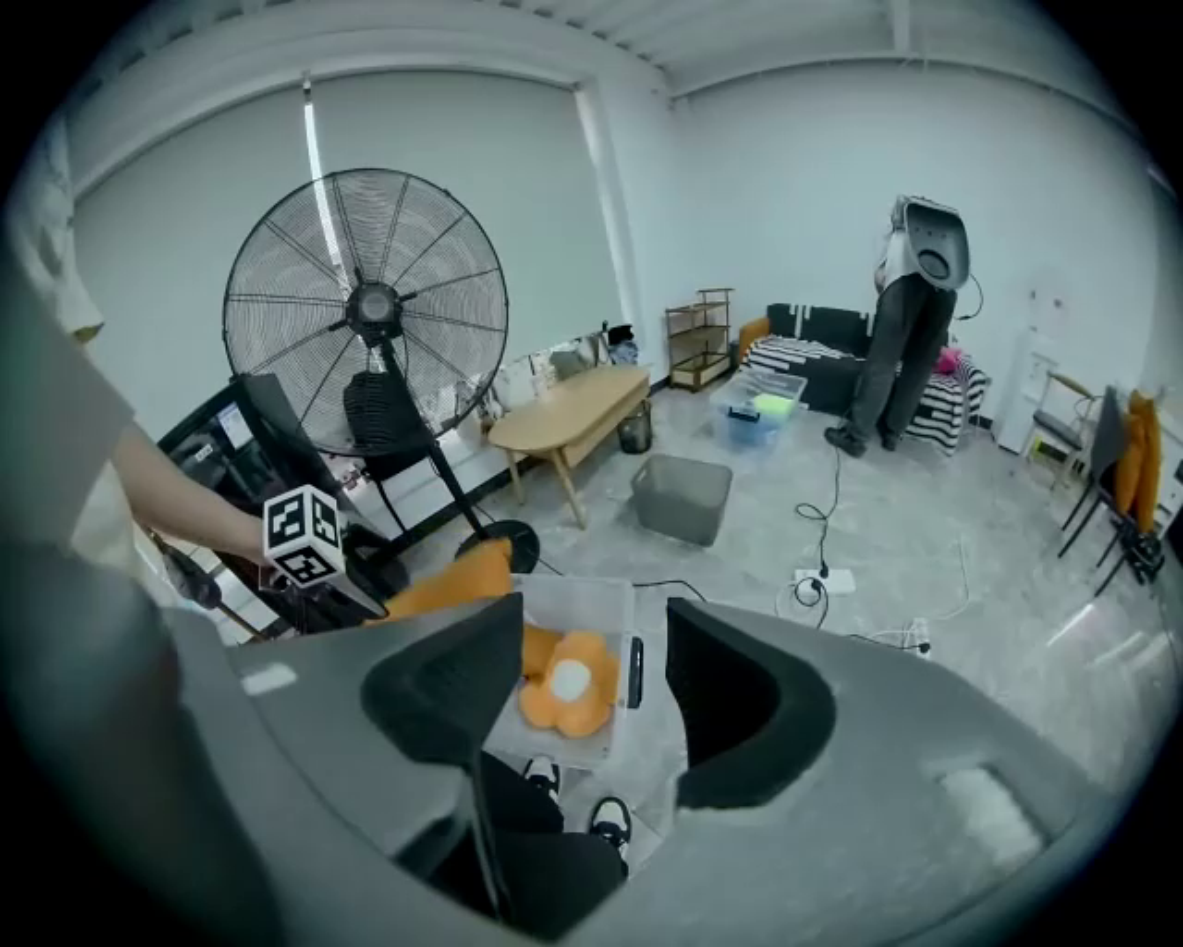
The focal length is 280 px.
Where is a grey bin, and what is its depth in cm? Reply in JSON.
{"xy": [679, 498], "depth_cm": 95.6}
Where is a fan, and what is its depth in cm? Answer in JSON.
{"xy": [366, 287], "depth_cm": 51.2}
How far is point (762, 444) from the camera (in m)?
1.36
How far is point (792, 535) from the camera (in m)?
0.94
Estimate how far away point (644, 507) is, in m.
1.08
